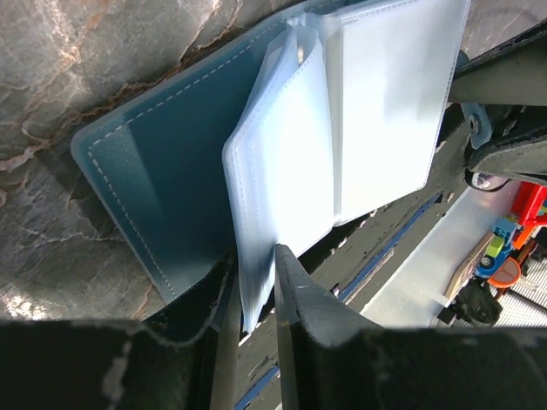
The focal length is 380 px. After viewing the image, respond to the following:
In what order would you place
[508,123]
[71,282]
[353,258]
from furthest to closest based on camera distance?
1. [353,258]
2. [508,123]
3. [71,282]

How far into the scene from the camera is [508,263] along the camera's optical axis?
2.562ft

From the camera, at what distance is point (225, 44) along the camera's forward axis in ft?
0.358

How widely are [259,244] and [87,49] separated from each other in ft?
0.249

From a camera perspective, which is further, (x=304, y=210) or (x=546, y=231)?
(x=546, y=231)

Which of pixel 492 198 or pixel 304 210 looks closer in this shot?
pixel 304 210

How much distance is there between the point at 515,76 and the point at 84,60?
6.29 inches

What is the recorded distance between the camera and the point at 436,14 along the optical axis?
130 millimetres

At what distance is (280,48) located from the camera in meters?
0.116

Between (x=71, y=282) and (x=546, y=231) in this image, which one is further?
(x=546, y=231)

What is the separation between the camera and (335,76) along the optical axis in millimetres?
132

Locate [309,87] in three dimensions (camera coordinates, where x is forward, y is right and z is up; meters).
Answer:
(0.128, 0.012, 0.040)

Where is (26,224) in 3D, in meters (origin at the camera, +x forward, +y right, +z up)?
(0.091, -0.061, -0.005)

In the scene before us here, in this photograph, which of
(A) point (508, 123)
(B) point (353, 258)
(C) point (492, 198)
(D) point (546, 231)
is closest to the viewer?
(A) point (508, 123)

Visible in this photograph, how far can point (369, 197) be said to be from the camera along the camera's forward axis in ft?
0.585

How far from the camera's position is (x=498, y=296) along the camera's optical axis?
3.612 metres

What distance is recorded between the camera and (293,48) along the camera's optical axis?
11.6 cm

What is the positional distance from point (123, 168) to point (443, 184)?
303 mm

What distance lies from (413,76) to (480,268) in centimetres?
76.0

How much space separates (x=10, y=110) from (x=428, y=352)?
0.089 m

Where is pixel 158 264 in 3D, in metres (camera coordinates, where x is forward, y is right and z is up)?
(0.126, -0.039, -0.020)

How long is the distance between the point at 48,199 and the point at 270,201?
0.068m

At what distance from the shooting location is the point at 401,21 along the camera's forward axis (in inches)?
4.97
